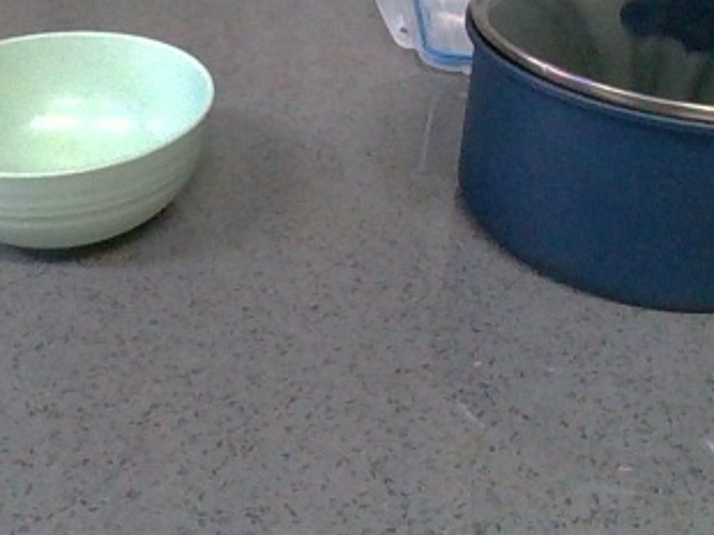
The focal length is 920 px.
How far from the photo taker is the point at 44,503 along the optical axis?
27.6 cm

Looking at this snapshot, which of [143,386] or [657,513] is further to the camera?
[143,386]

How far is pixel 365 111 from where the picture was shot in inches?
19.78

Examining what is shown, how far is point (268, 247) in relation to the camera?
39.3 centimetres

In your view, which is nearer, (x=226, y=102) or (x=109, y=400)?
(x=109, y=400)

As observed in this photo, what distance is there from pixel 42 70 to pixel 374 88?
7.58 inches

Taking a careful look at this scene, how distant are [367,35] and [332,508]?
38.0 centimetres

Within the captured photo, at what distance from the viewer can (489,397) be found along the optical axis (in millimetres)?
329

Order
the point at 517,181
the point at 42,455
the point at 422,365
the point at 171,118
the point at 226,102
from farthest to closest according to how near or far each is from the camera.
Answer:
1. the point at 226,102
2. the point at 171,118
3. the point at 517,181
4. the point at 422,365
5. the point at 42,455

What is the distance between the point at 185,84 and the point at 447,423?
7.64 inches

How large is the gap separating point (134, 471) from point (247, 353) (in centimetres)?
6.5

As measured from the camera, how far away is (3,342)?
13.07 inches

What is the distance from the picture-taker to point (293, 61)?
1.817 feet

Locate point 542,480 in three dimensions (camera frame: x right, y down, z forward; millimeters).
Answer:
(57, 66, 301)

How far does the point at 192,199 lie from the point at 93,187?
3.37 inches

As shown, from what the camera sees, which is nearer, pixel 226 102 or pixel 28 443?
pixel 28 443

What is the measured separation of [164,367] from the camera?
12.94 inches

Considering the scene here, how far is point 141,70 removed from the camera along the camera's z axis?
42.6 centimetres

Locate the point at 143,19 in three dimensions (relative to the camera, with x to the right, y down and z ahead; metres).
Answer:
(-0.145, -0.168, 0.602)

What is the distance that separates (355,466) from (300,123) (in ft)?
0.779

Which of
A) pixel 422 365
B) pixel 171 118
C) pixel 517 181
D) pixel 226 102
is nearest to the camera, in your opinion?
pixel 422 365

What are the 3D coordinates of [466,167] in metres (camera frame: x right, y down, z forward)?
(0.048, -0.046, 0.420)

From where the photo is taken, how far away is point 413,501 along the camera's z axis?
290mm
